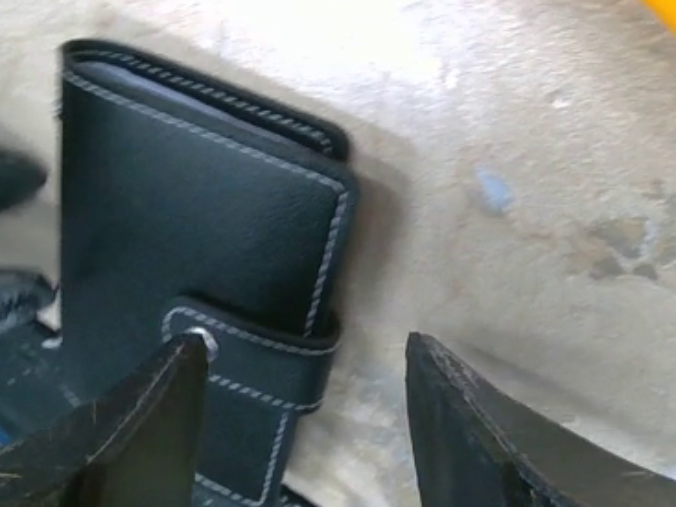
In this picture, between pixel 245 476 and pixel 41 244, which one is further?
pixel 41 244

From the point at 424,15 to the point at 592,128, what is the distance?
3.7 cm

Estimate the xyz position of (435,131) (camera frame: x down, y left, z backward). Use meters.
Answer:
(-0.024, -0.019, -0.143)

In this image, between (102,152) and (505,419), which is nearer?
(505,419)

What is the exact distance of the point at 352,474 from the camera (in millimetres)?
190

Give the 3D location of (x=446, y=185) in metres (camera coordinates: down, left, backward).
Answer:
(-0.014, -0.022, -0.146)

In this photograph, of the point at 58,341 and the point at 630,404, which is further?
the point at 58,341

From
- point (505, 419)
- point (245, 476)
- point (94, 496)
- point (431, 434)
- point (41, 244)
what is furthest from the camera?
point (41, 244)

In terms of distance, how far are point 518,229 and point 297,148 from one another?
0.046m

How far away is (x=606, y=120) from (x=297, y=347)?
76mm

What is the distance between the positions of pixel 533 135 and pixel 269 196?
0.052 meters

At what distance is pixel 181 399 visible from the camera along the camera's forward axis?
0.395 feet

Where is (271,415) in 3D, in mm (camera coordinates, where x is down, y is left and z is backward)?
(38, 16, -169)

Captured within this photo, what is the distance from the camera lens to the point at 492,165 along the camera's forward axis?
14.0 cm

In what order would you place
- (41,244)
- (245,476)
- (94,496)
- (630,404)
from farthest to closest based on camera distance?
(41,244)
(245,476)
(630,404)
(94,496)

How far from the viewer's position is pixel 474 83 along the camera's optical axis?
136mm

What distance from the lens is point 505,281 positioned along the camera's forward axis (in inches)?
5.84

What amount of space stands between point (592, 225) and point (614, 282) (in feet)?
0.039

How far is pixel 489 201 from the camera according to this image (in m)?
0.143

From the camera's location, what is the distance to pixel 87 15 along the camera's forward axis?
0.172m

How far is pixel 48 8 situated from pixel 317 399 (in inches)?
4.56

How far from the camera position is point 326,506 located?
199 mm

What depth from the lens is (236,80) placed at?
0.523 ft
